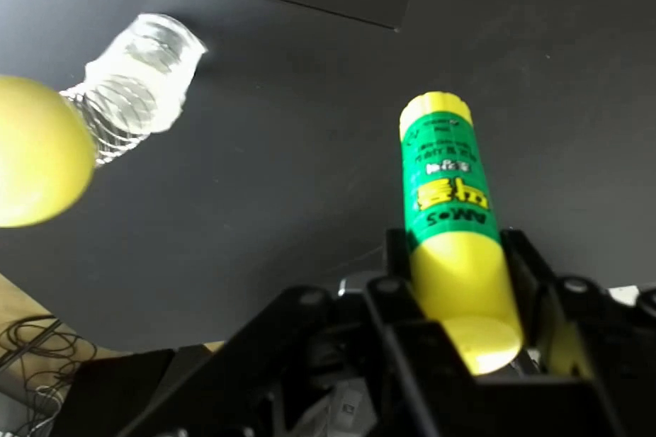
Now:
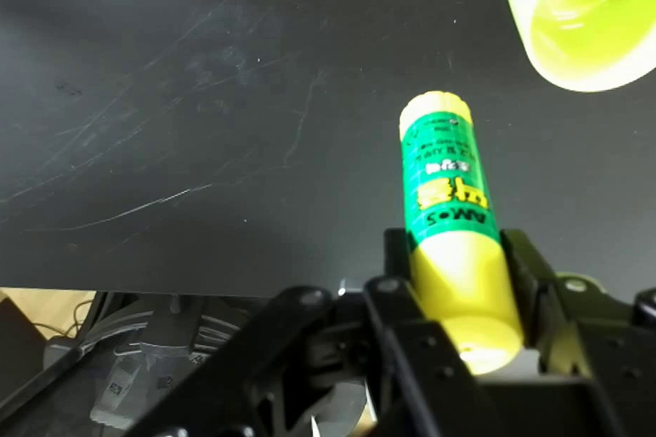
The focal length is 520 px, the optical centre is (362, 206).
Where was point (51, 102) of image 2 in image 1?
[320, 153]
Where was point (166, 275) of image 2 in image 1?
hidden
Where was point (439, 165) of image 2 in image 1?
moved
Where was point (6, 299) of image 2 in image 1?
hidden
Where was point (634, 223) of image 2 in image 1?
out of view
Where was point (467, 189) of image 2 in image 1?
moved
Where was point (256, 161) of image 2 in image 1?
[530, 166]
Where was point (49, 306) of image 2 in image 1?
hidden
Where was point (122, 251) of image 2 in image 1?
hidden
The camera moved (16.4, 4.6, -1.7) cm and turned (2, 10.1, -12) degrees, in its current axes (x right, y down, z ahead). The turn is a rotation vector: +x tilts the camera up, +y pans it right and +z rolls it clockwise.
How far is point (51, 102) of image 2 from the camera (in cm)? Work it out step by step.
Match in image 1: (320, 153)
Lens distortion: small
Without the rotation = (320, 153) rotated by (-2, -10.1, 12) degrees = (237, 152)
Shift in x = 237 - 51 = 186 px
Pixels from centre = 237 - 362 = -125 px
Depth = (focal length * move right - pixels from centre * move ahead) / shift = (520 * 16.4 - (-125) * (-1.7)) / 186 = (8528 - 212.5) / 186 = 8315.5 / 186 = 44.7 cm
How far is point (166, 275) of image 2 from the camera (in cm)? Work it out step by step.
Match in image 1: hidden, so can't triangulate
Depth by eye: about 60.2 cm
